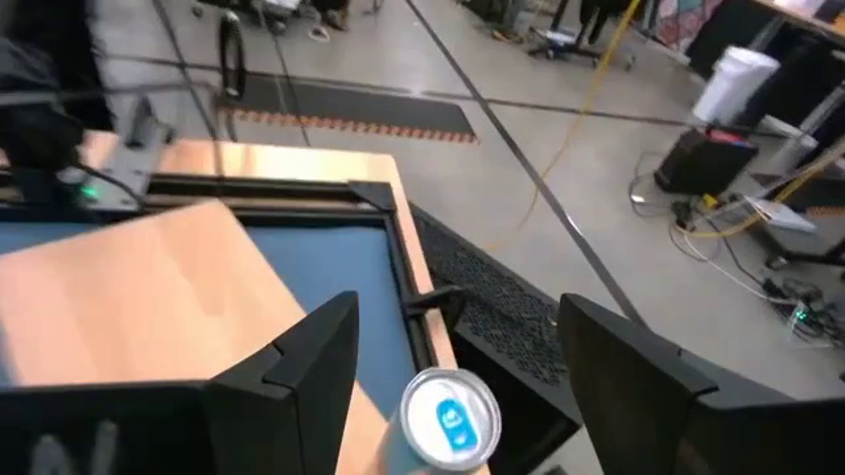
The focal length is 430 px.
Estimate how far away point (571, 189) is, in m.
2.467
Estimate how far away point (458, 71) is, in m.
3.325
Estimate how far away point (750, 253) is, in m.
2.459
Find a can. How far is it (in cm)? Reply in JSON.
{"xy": [444, 428], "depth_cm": 21.1}
